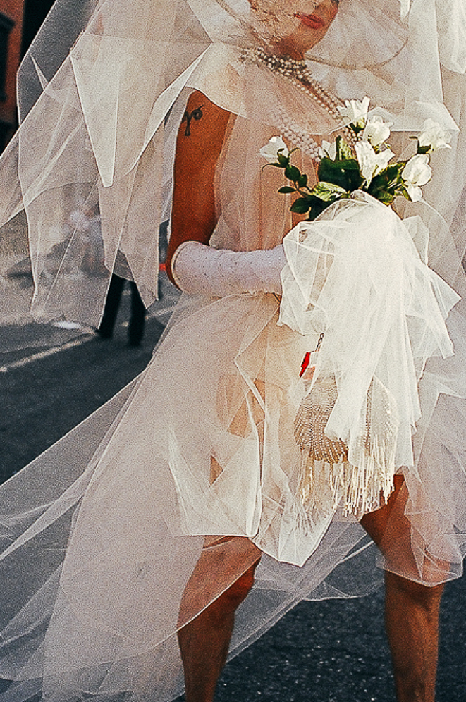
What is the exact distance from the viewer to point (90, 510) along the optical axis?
2101mm

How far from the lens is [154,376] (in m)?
2.11

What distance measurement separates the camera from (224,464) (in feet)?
6.45

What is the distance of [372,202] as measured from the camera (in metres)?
1.82

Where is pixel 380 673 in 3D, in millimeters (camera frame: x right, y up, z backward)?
(466, -1021, -2870)

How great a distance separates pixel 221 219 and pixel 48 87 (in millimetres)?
529

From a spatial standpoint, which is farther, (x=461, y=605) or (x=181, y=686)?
(x=461, y=605)

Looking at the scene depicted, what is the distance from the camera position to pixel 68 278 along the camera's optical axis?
7.82ft

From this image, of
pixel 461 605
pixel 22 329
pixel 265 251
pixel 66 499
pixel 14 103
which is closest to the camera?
pixel 265 251

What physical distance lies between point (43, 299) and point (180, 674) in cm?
101

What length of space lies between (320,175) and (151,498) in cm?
81

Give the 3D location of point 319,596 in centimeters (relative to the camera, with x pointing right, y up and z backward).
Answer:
(22, -63, -230)

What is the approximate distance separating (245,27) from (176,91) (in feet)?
0.74

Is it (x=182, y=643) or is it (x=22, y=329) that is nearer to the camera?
(x=182, y=643)

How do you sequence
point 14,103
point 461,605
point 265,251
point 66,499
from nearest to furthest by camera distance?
point 265,251 < point 66,499 < point 461,605 < point 14,103

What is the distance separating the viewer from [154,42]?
82.2 inches

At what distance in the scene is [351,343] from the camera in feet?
5.91

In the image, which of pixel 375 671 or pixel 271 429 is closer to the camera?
pixel 271 429

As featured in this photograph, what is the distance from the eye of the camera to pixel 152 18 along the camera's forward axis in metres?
2.09

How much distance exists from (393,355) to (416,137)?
52cm

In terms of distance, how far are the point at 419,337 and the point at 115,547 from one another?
83cm

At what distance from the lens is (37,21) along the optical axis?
32.5 metres

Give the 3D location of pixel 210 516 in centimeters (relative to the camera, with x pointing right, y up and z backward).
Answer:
(-5, -35, -191)
